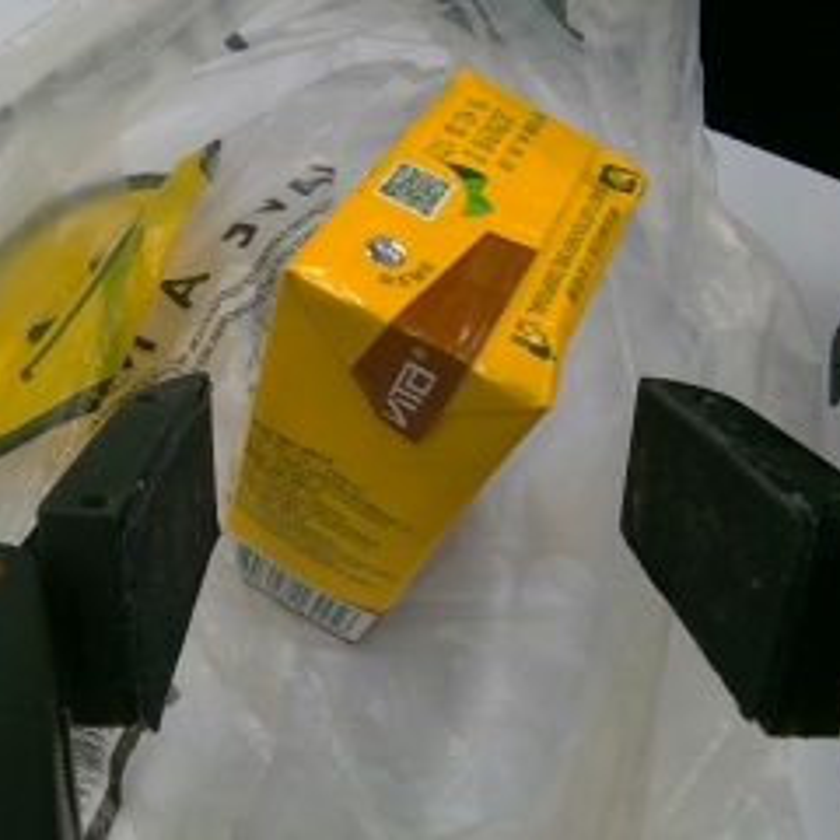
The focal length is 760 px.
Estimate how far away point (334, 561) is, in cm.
15.4
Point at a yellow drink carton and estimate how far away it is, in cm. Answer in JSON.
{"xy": [442, 278], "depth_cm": 10.8}
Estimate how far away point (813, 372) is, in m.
0.271
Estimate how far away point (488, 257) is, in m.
0.111
